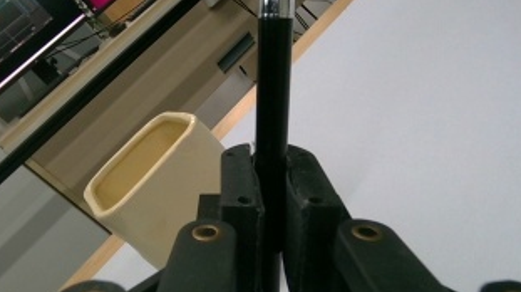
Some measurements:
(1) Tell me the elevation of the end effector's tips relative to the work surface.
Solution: approximately 0.119 m
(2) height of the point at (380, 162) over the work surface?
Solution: approximately 0.000 m
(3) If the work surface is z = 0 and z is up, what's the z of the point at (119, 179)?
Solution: approximately 0.100 m
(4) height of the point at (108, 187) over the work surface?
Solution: approximately 0.102 m
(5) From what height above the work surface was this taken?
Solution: approximately 0.178 m
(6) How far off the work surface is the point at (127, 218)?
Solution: approximately 0.103 m
